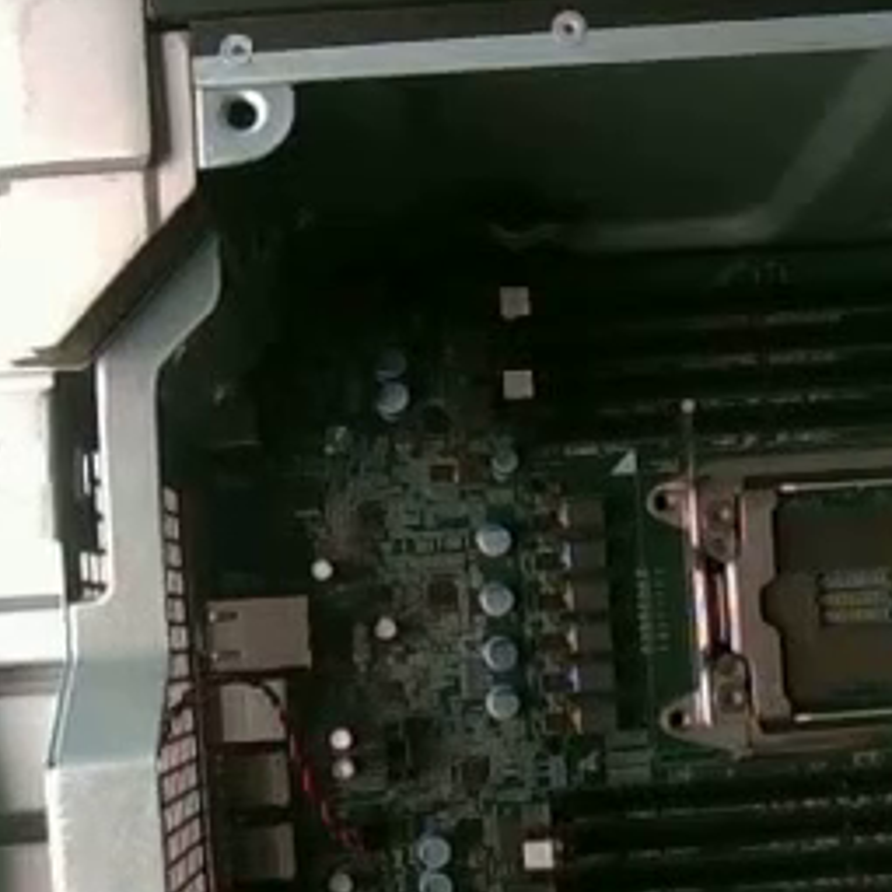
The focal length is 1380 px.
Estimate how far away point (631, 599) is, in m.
0.35
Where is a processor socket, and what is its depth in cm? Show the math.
Position in the image: (851, 592)
Opposite edges: (838, 453), (861, 742)
Apparent size = sqrt((861 - 838)**2 + (742 - 453)**2) = 290 px
True size ~ 7.4 cm
Depth = focal length * true size / apparent size = 1380 * 7.4 / 290 = 35.2 cm
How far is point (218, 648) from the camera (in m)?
0.32
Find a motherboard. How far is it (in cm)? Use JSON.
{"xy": [837, 715], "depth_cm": 35.2}
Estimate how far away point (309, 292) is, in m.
0.35
